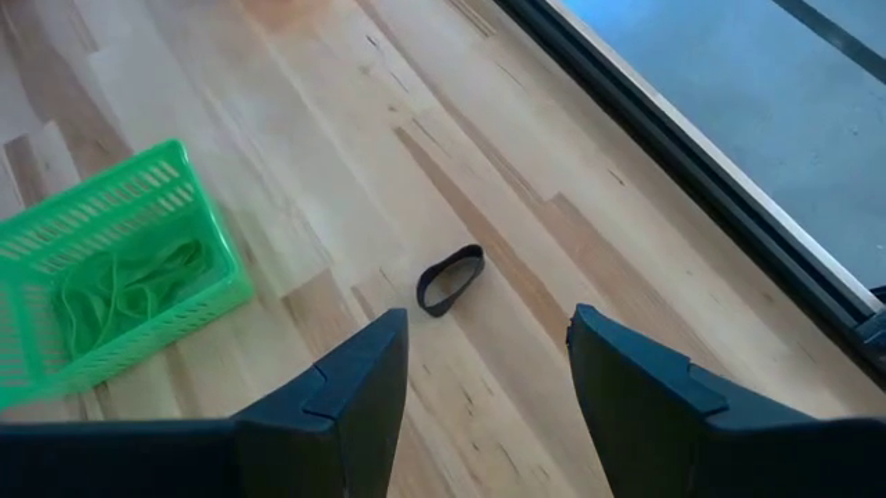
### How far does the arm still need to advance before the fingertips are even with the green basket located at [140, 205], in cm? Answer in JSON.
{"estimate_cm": 20.3}

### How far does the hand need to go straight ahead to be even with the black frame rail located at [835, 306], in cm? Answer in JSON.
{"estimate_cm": 14.6}

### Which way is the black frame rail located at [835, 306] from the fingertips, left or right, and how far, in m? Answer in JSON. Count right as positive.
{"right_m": 0.221}

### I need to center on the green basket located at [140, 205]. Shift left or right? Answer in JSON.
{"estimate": "left"}

